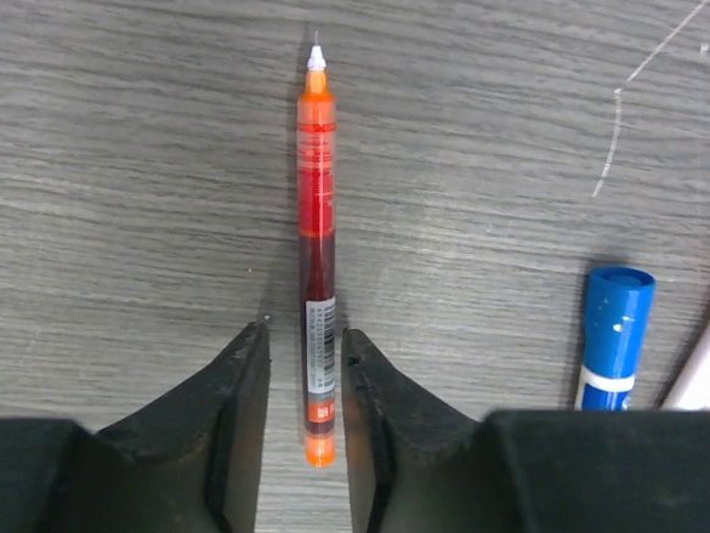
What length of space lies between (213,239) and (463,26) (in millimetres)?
81

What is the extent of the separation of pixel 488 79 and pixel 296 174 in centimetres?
5.3

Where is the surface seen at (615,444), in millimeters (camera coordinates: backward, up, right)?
(-35, -11, 17)

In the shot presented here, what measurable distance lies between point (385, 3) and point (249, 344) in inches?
3.38

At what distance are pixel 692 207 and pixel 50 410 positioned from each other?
0.646 ft

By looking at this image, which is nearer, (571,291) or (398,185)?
(398,185)

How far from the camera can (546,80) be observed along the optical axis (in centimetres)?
13.7

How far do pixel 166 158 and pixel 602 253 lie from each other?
4.93 inches

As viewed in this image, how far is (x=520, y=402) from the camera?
6.94 inches

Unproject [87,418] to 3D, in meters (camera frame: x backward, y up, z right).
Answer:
(-0.151, -0.046, -0.081)

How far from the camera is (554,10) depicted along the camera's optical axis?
13.0 centimetres

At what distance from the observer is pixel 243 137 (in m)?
0.128

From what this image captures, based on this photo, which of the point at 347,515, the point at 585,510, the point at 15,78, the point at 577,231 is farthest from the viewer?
the point at 347,515

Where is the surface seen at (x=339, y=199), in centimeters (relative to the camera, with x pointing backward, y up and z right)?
(-13.9, 1.8, -0.4)

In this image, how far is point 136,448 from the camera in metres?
0.039

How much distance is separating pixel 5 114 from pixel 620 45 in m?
0.151

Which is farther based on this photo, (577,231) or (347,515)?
(347,515)

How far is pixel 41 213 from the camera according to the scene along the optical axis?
0.126 meters

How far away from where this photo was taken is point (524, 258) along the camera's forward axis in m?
0.155

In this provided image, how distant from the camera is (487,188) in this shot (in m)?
0.145

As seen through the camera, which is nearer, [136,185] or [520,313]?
[136,185]

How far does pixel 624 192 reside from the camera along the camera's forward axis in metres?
0.153

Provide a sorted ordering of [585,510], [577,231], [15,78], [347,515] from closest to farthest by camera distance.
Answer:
[585,510] → [15,78] → [577,231] → [347,515]
